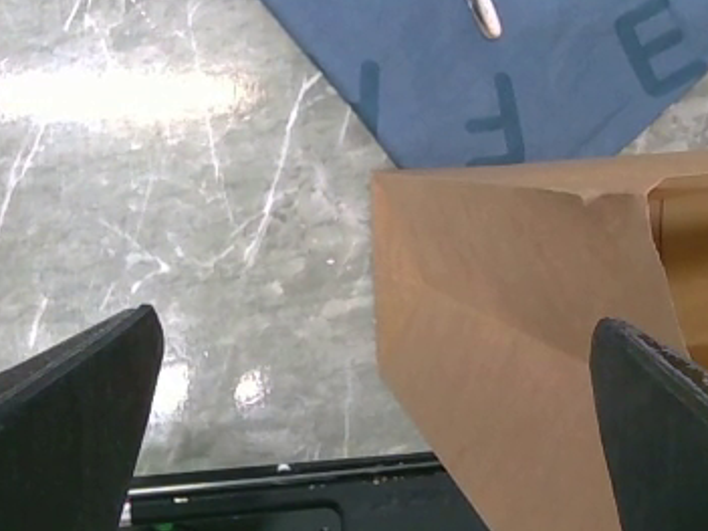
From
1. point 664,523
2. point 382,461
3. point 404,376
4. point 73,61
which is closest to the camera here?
point 664,523

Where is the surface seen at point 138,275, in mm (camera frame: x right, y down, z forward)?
(-120, 5, 451)

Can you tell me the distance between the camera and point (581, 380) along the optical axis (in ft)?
0.703

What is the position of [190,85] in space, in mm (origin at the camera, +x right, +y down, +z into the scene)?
(-91, -101, 446)

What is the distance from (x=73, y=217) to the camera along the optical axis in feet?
1.456

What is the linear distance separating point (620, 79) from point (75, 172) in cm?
32.5

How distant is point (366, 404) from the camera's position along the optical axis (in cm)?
47.3

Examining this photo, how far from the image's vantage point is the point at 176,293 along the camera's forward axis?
0.454 metres

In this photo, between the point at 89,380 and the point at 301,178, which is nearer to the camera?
the point at 89,380

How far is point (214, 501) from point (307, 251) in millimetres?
152

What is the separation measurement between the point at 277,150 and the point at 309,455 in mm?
179

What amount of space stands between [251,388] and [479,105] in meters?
0.212

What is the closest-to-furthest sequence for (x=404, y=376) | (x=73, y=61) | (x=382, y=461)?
(x=404, y=376), (x=73, y=61), (x=382, y=461)

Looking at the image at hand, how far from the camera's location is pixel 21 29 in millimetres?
433

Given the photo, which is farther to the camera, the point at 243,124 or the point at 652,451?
the point at 243,124

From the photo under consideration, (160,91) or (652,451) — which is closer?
(652,451)

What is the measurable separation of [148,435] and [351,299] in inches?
5.45

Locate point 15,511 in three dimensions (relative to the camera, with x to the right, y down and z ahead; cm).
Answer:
(-4.1, 3.0, 9.9)

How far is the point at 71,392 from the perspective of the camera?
0.113 m

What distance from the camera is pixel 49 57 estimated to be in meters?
0.436

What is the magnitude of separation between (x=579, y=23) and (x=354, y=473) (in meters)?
0.303

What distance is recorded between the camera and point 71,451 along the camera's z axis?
0.114 meters

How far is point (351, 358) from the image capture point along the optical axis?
1.541 feet
